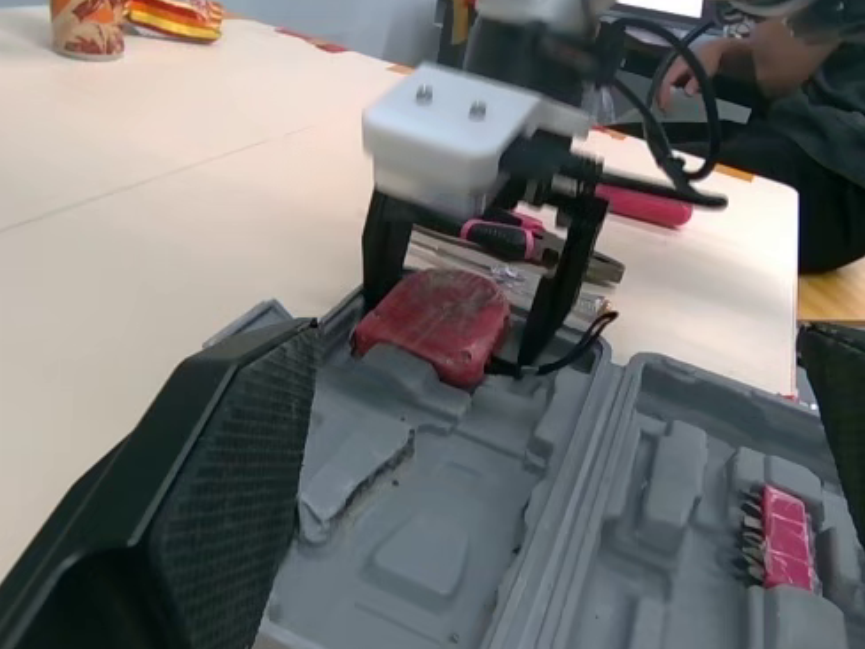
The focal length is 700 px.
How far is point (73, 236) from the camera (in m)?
0.34
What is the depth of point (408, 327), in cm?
29.5
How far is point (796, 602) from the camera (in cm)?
21.7
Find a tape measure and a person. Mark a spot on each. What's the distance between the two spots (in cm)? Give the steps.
Tape measure: at (435, 321), depth ≈ 30.2 cm
Person: at (851, 82), depth ≈ 93.0 cm
Offset in the image plane ≈ 57.5 cm
Depth offset = 93.0 − 30.2 = 62.8 cm
Straight-line distance = √(offset in the image plane² + depth offset²) = √(57.5² + 62.8²) = 85.1 cm
